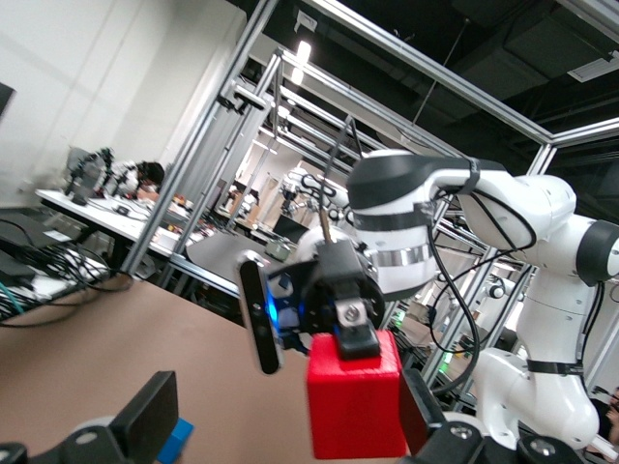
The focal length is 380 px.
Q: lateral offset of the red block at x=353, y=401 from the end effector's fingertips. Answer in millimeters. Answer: Right by 36 millimetres.
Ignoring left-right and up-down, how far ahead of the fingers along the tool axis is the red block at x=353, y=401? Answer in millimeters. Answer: Approx. 66 millimetres.
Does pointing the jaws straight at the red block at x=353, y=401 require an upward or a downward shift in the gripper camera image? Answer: Down.
